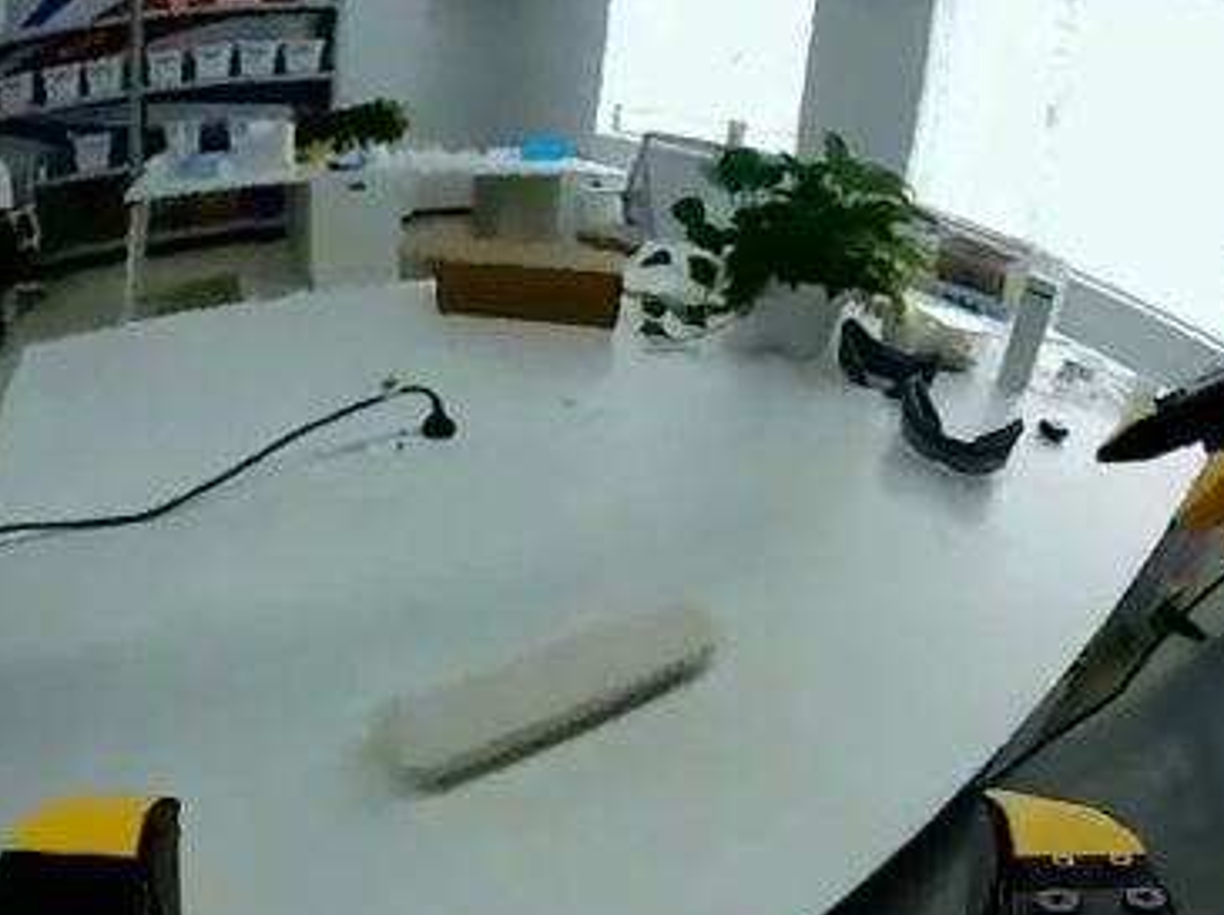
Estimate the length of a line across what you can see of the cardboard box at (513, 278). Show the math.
Real span ≈ 30.2 cm
Edge pixels: (436, 271), (623, 289)
Span in the image = √((623 - 436)² + (289 - 271)²) = 188 px
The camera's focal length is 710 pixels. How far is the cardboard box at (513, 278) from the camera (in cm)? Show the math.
Distance from the camera = focal length × real span / span in the image = 710 × 30.2 / 188 = 114.1 cm
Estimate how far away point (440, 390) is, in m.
0.856
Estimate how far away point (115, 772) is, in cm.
33.7
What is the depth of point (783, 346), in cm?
114.5
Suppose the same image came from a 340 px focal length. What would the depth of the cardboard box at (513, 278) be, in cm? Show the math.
Distance from the camera = focal length × real span / span in the image = 340 × 30.2 / 188 = 54.6 cm
